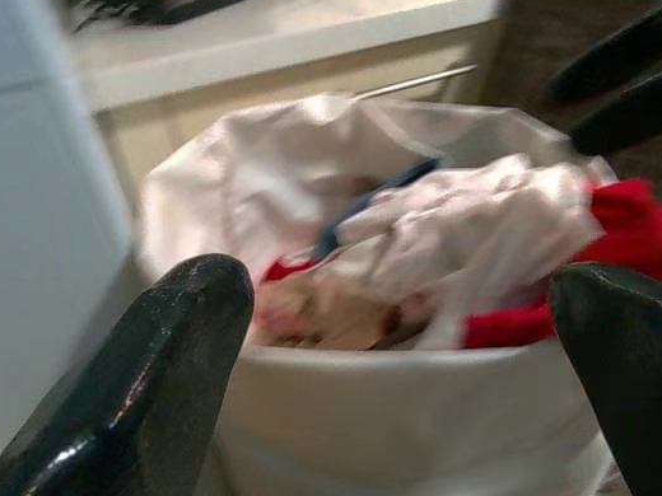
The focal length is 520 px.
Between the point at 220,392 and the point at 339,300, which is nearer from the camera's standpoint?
the point at 220,392

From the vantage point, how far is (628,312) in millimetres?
76

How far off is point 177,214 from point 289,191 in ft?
0.491

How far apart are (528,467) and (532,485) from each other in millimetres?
15

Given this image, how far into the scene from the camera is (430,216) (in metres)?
0.321

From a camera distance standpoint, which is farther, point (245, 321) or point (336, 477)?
point (336, 477)

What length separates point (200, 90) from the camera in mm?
515

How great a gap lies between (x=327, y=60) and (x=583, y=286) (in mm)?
514

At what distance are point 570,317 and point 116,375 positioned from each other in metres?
0.077

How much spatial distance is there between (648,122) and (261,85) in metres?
0.409

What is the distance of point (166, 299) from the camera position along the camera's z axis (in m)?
0.078

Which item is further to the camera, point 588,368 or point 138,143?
point 138,143

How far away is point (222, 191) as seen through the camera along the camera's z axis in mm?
443

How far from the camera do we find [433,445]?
0.873 ft

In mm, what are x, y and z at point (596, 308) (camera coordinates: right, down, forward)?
(45, 10, 86)

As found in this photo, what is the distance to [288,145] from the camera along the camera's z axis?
0.484m

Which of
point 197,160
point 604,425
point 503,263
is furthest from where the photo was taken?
point 197,160

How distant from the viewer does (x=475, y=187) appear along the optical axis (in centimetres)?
35.0

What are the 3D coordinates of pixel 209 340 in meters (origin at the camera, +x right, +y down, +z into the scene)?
(-0.019, 0.014, 0.083)

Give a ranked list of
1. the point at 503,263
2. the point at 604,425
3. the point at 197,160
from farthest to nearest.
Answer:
the point at 197,160 → the point at 503,263 → the point at 604,425

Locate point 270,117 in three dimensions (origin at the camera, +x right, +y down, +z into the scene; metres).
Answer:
(-0.054, -0.116, 0.462)

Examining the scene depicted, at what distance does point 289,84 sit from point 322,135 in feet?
0.310

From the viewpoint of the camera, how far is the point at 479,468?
11.17 inches
